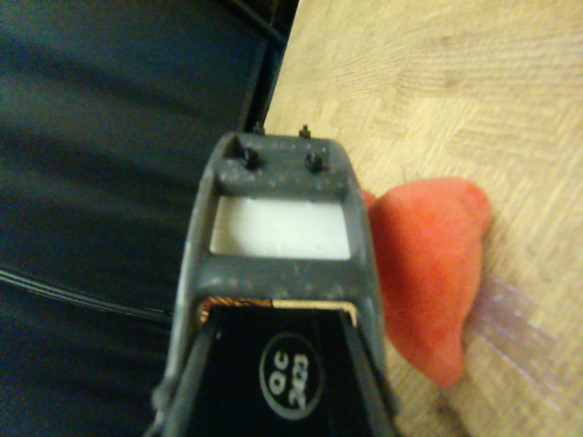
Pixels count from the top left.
<question>Can you tell how far the spot at pixel x=181, y=106 is from the camera?
A: 682 millimetres B: 1262 millimetres</question>
<answer>A</answer>
<question>Is the spot at pixel x=41, y=40 nearer to the point the photo was taken from than the spot at pixel x=514, y=250?
A: Yes B: No</question>
<answer>B</answer>
<question>How far does the spot at pixel x=467, y=321 lie from the point of view of this shot?
A: 38 millimetres B: 74 millimetres</question>
<answer>B</answer>
<question>Need depth of the spot at pixel x=271, y=39 from the camera.
A: 711 millimetres B: 1097 millimetres C: 1693 millimetres</question>
<answer>A</answer>
<question>Estimate how far from the lens the spot at pixel x=399, y=25 is.
A: 93 millimetres B: 163 millimetres</question>
<answer>B</answer>
